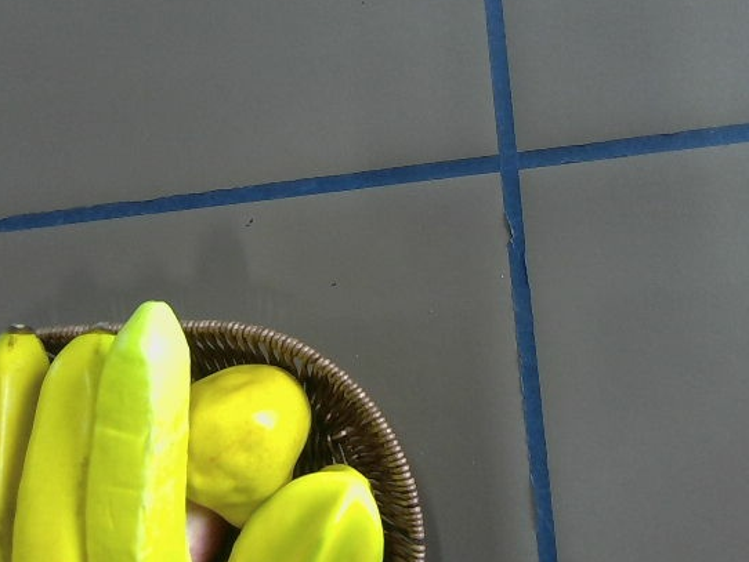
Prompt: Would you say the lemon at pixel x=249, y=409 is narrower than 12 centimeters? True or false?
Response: True.

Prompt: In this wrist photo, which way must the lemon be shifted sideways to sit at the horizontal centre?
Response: Right.

